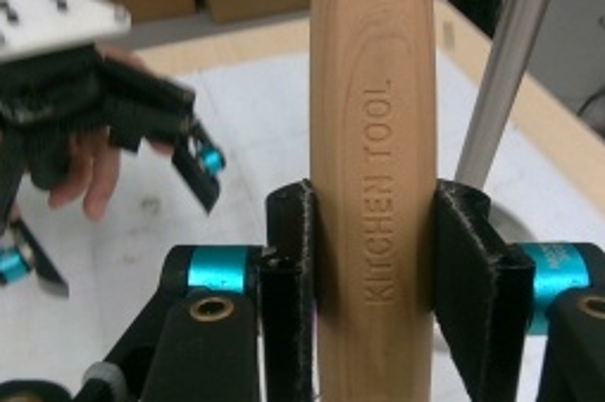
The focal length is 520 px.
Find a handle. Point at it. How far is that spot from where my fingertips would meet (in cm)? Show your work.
Where the fingertips would meet: at (359, 236), depth ≈ 11.2 cm
Handle: at (372, 41), depth ≈ 8.0 cm
Ahead = object depth - fingertip depth = 8.0 - 11.2 = -3.2 cm
Right of the fingertips ≈ 0.0 cm
Down from the fingertips ≈ -3.2 cm
Distance = √(ahead² + right² + down²) = √((-3.2)² + 0.0² + (-3.2)²) = 4.5 cm
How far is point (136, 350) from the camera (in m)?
0.069
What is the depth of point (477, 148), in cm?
29.2
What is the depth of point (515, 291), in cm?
6.7
